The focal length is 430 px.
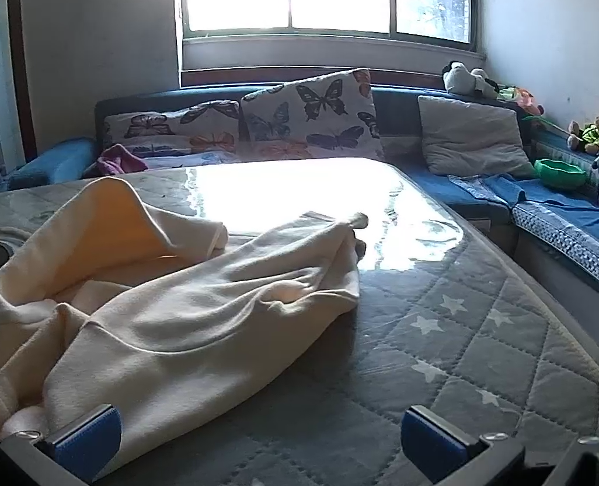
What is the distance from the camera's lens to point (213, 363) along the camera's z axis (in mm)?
202

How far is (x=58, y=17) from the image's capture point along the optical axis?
1644 millimetres

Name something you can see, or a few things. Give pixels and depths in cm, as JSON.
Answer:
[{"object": "sofa", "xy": [570, 227], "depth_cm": 129.9}]

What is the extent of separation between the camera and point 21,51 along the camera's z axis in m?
1.656

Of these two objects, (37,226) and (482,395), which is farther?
(37,226)

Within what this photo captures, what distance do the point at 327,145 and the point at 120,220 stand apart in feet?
5.441

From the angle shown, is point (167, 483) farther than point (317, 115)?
No

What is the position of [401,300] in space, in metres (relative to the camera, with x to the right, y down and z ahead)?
(0.075, 0.041, 0.311)

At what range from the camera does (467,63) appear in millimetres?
2690

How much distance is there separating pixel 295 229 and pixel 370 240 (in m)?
0.079

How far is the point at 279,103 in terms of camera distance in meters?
1.842

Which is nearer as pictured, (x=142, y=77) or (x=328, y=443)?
(x=328, y=443)

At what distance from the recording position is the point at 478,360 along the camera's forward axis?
247mm

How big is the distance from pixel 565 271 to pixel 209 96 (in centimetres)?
161.8

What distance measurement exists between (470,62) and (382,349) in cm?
301.3

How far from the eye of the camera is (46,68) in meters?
1.730

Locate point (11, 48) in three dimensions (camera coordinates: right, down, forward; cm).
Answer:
(-135.8, -102.5, 163.7)

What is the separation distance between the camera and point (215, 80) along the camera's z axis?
2.113 m
